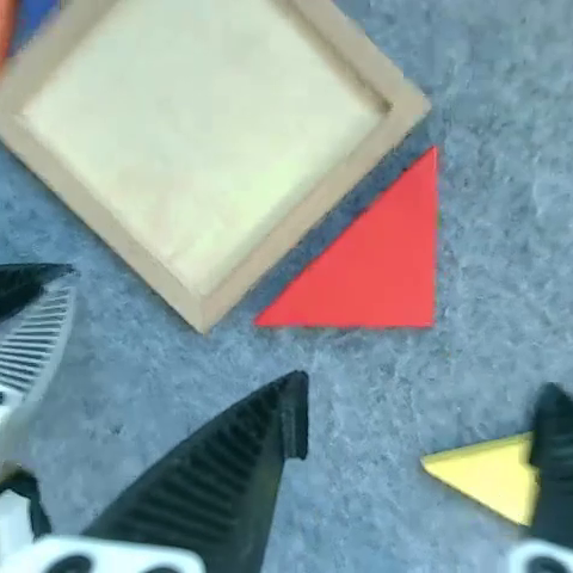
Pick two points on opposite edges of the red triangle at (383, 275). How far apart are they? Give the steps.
Actual size: about 4.9 cm
Opposite edges: (342, 232), (431, 324)
Apparent size = sqrt((431 - 342)^2 + (324 - 232)^2) = 128 px
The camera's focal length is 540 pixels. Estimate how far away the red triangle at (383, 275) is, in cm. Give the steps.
Distance from the camera = focal length * actual size / apparent size = 540 * 4.9 / 128 = 20.7 cm
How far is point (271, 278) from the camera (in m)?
0.210
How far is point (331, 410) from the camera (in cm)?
21.6
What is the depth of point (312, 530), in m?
0.223
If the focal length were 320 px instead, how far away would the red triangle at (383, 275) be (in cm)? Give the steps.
Distance from the camera = focal length * actual size / apparent size = 320 * 4.9 / 128 = 12.2 cm
